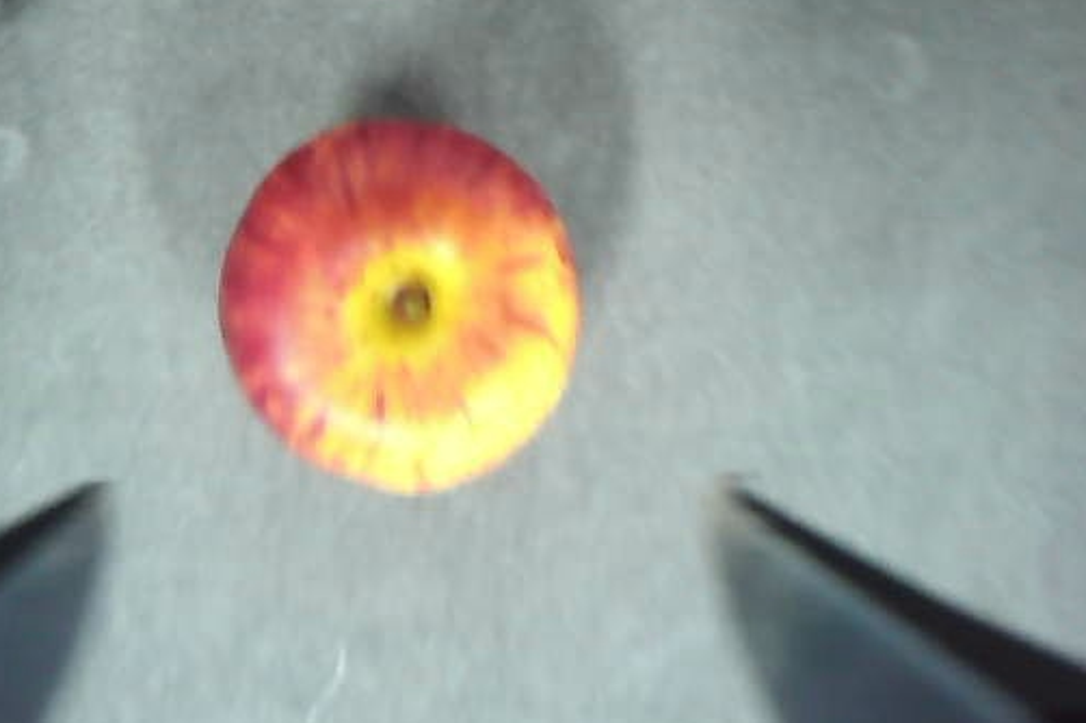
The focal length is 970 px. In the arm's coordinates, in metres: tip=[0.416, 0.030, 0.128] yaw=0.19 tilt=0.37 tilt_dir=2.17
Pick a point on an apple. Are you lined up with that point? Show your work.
Apple: pixel (399, 301)
Where the gripper would land: (456, 446)
Gap right in the picture ≈ -0.011 m
Gap up in the picture ≈ 0.027 m
Picture right, in the arm's axes = (cos(yaw), sin(yaw)) = (cos(0.19), sin(0.19)) = (0.982, 0.189)
Picture up, in the arm's axes = (-sin(yaw), cos(yaw)) = (-0.189, 0.982)
Move = gap right × picture right + gap up × picture up = -0.011 × (0.982, 0.189) + 0.027 × (-0.189, 0.982) = (-0.016, 0.024) m
New position = tip + move = (0.416, 0.030) + (-0.016, 0.024) = (0.400, 0.054) m
Distance to move = √((-0.016)² + 0.024²) = 0.029 m
Lined up (within 0.02 m)? 0.029 ≥ 0.02, so no
